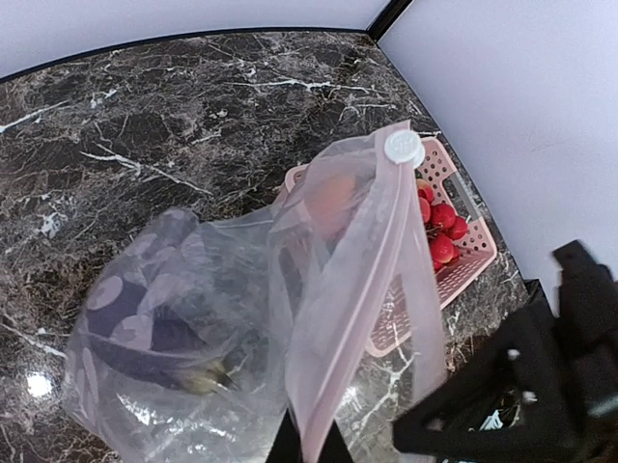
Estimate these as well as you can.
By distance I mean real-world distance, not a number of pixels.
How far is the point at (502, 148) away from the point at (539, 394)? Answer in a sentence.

As the crow flies, the point at (502, 148) to the point at (539, 394) is 67.1 cm.

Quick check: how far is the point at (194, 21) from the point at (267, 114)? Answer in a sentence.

The segment joining the point at (194, 21) and the point at (267, 114) has a length of 22.4 cm.

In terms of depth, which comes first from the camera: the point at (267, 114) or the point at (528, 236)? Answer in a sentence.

For the point at (267, 114) versus the point at (528, 236), closer to the camera is the point at (267, 114).

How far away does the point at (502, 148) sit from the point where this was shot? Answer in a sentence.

The distance between the lens and the point at (502, 148) is 61.0 cm.

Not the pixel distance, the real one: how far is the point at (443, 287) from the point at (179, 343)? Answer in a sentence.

The distance of the point at (443, 287) from the point at (179, 343) is about 34.4 cm.

